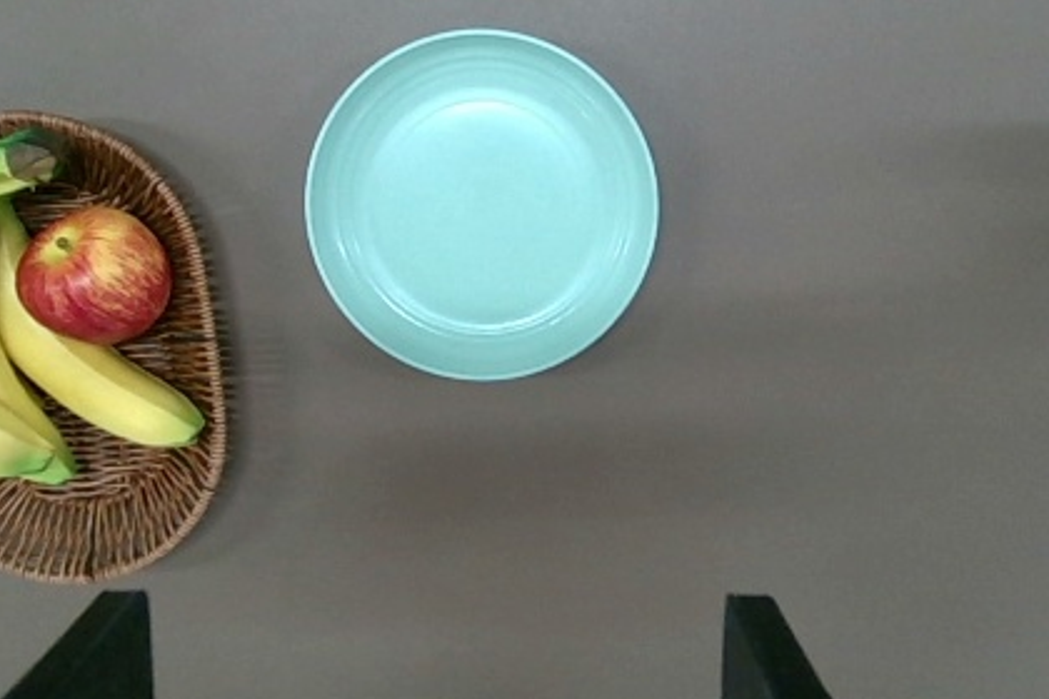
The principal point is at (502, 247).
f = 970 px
Operator: Compute the position of the red apple relative to the camera in inches. Axis convention: x right, y down, z forward.
Robot: (-8.7, 0.5, 20.5)
